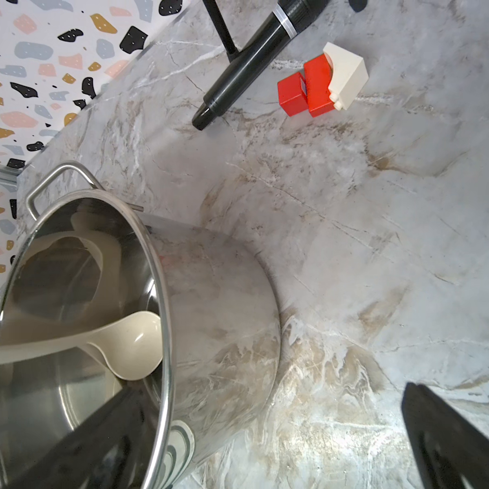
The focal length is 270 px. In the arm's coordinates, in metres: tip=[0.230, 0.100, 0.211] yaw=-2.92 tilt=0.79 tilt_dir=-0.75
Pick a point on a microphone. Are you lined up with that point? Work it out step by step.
Microphone: at (250, 64)
Going straight down, the gripper lands at: (379, 330)
Offset right in the image: about -0.134 m
Offset up in the image: about 0.299 m
Image right, in the arm's axes = (cos(yaw), sin(yaw)) = (cos(-2.92), sin(-2.92)) = (-0.976, -0.220)
Image up, in the arm's axes = (-sin(yaw), cos(yaw)) = (0.220, -0.976)
Move = offset right * image right + offset up * image up = -0.134 * (-0.976, -0.220) + 0.299 * (0.220, -0.976) = (0.197, -0.262) m
Goal = tip + move = (0.230, 0.100) + (0.197, -0.262) = (0.427, -0.162) m
Distance to move = sqrt(0.197^2 + (-0.262)^2) = 0.328 m
Lined up (within 0.02 m)? 0.328 >= 0.02, so no
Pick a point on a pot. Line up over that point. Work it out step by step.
Pot: at (221, 304)
Going straight down, the gripper lands at: (379, 330)
Offset right in the image: about -0.099 m
Offset up in the image: about 0.024 m
Image right, in the arm's axes = (cos(yaw), sin(yaw)) = (cos(-2.92), sin(-2.92)) = (-0.976, -0.220)
Image up, in the arm's axes = (-sin(yaw), cos(yaw)) = (0.220, -0.976)
Move = offset right * image right + offset up * image up = -0.099 * (-0.976, -0.220) + 0.024 * (0.220, -0.976) = (0.102, -0.002) m
Goal = tip + move = (0.230, 0.100) + (0.102, -0.002) = (0.332, 0.098) m
Distance to move = sqrt(0.102^2 + (-0.002)^2) = 0.102 m
Lined up to begin with (within 0.02 m)? 0.102 >= 0.02, so no
